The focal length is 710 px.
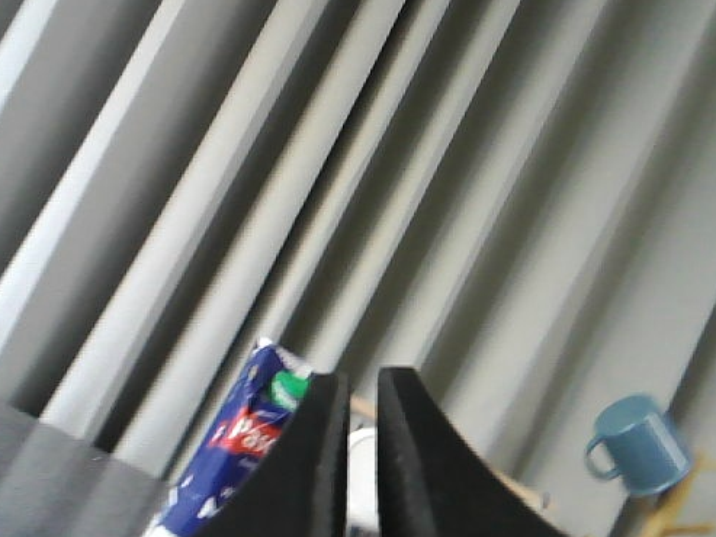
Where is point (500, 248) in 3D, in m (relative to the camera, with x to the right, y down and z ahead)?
(0.172, -0.024, 0.857)

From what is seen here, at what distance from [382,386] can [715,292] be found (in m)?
0.838

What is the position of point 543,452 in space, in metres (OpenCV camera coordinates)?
(0.222, 0.219, 0.859)

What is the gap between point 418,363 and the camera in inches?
31.48

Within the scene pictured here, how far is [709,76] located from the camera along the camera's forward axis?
0.850m

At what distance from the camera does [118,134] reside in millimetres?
753

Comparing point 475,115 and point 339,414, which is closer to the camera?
point 339,414

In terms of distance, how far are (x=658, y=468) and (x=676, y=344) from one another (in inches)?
7.88

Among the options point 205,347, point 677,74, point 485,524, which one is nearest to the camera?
point 485,524

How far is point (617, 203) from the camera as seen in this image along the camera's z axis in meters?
0.833

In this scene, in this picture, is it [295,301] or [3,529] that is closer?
[3,529]

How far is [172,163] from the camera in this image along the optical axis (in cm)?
80.7

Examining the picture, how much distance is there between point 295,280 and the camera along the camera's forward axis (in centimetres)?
78.4

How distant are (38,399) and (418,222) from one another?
1.516ft

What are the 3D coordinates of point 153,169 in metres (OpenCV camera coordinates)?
(-0.227, -0.111, 0.795)

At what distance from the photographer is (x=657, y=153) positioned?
2.797 ft

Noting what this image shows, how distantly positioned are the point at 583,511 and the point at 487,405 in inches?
6.70

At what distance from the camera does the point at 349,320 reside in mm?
792

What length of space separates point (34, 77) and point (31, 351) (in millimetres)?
287

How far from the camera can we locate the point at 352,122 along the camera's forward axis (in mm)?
809

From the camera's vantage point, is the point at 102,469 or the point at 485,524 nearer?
the point at 485,524

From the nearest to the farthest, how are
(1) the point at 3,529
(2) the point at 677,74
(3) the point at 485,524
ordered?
(3) the point at 485,524, (1) the point at 3,529, (2) the point at 677,74

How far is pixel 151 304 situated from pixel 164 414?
0.391ft
